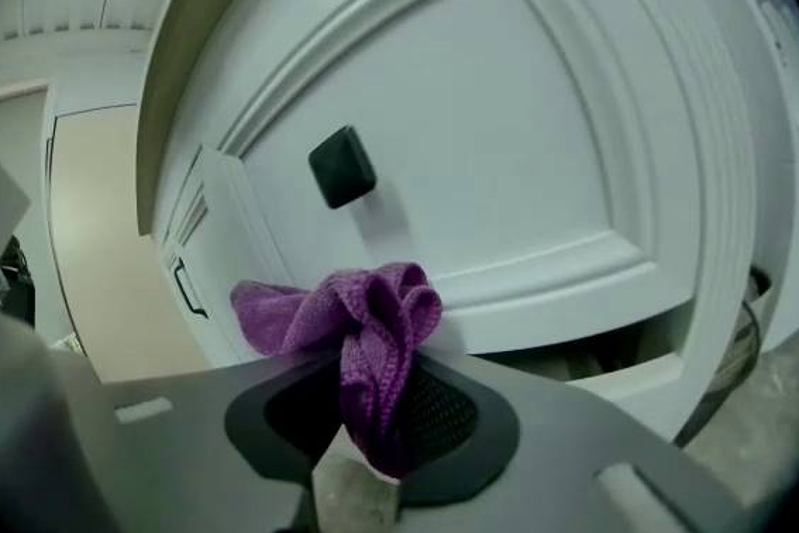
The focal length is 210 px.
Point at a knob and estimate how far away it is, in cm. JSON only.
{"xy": [343, 165], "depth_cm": 9.1}
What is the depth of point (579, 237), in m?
0.071
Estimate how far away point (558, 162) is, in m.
0.067
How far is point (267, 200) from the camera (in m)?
0.138
